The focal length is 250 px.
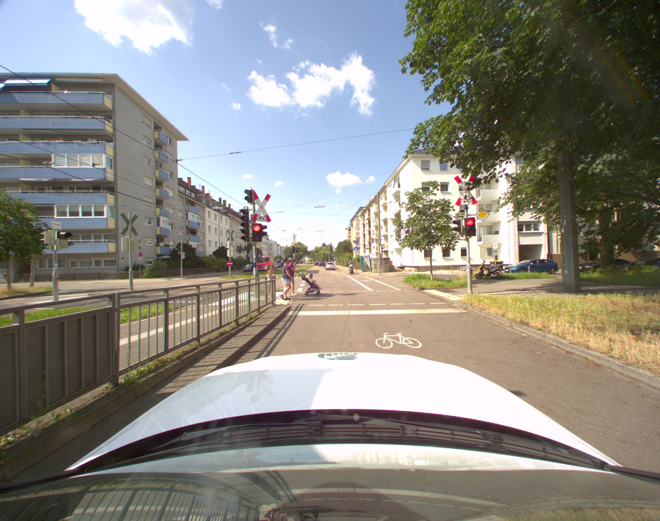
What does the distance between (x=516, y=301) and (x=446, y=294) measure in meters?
3.68

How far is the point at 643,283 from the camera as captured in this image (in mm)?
9708

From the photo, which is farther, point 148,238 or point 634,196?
point 148,238

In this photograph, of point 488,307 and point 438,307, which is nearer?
point 488,307

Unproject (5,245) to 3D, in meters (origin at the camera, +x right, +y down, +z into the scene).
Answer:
(-20.28, -0.83, 15.21)

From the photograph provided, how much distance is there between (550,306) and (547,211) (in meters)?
12.8

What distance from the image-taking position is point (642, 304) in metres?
5.88

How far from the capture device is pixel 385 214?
46.7 meters

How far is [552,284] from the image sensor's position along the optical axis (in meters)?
11.5

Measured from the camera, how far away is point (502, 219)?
30.3 metres

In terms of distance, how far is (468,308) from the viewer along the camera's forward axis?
7.29 meters

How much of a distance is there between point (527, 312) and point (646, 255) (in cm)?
1085

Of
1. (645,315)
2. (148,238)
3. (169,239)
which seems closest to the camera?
(645,315)

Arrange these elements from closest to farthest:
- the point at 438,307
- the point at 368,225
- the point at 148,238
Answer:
the point at 438,307 → the point at 148,238 → the point at 368,225

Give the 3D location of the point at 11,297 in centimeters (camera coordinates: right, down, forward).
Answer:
(-1946, 228, 1487)

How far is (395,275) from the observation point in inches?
1018

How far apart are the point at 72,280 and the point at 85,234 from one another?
5332 mm

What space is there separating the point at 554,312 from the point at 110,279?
3704 cm

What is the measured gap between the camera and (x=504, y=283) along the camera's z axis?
45.0 feet

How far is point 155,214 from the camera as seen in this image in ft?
114

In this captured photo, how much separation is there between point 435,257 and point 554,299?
25.1 m

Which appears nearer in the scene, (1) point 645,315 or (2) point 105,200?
(1) point 645,315

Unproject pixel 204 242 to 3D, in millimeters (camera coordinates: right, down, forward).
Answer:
(-27617, -3368, 52288)
